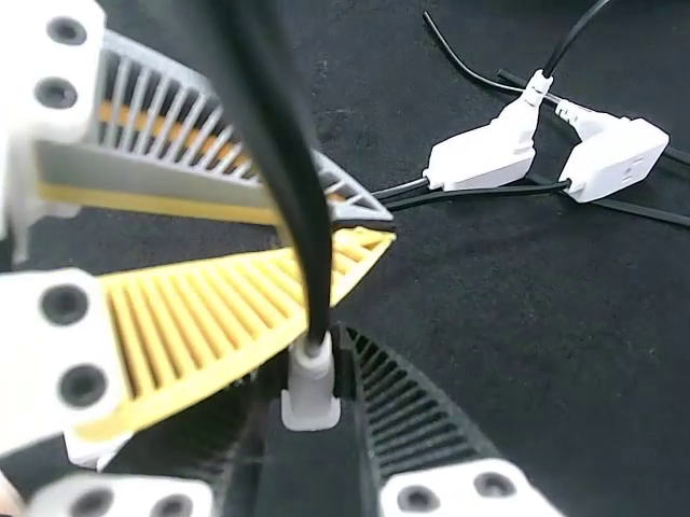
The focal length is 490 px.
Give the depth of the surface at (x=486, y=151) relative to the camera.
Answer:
252 mm
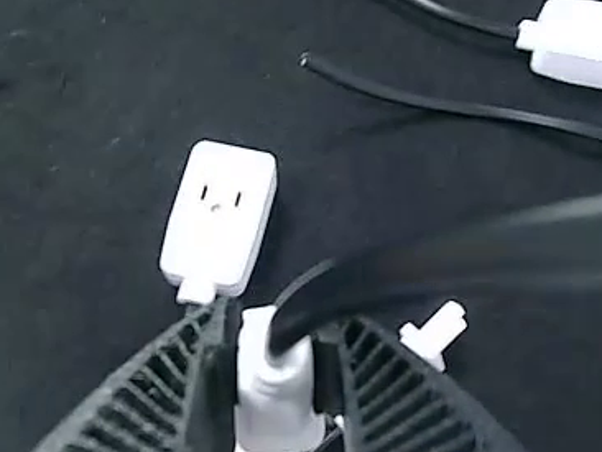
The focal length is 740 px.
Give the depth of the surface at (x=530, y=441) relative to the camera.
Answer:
235 mm
